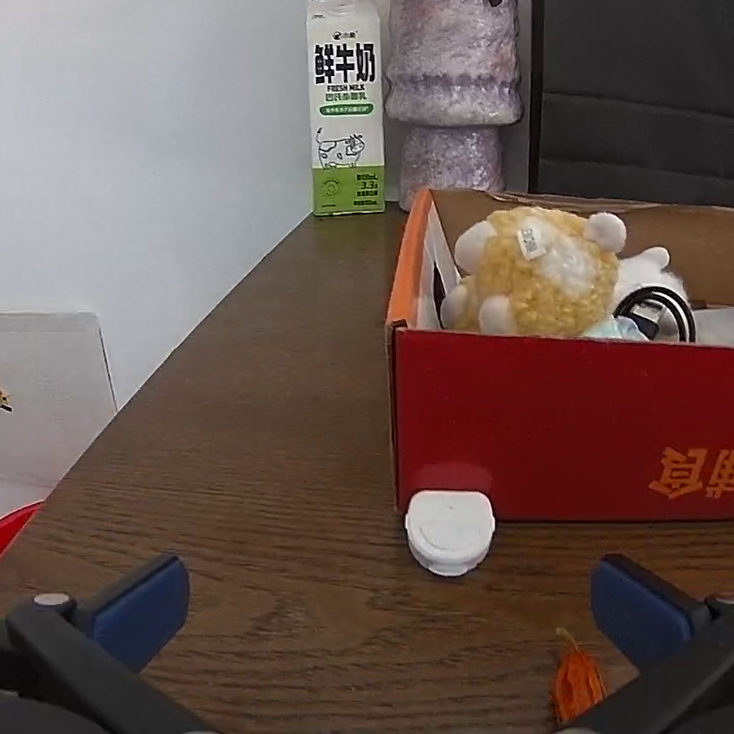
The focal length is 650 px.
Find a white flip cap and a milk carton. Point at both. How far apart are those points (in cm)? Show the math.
White flip cap: pixel (449, 532), depth ≈ 20.1 cm
Milk carton: pixel (344, 103), depth ≈ 58.5 cm
Gap in the image plane ≈ 33.8 cm
Depth gap = 58.5 - 20.1 = 38.4 cm
Total distance = √(gap in the image plane² + depth gap²) = √(33.8² + 38.4²) = 51.2 cm
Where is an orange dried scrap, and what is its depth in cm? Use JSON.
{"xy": [570, 688], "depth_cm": 15.1}
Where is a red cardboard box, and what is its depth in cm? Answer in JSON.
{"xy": [698, 429], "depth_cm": 19.1}
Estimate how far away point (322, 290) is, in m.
0.440
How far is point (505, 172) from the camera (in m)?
0.643
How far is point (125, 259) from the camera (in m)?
0.804
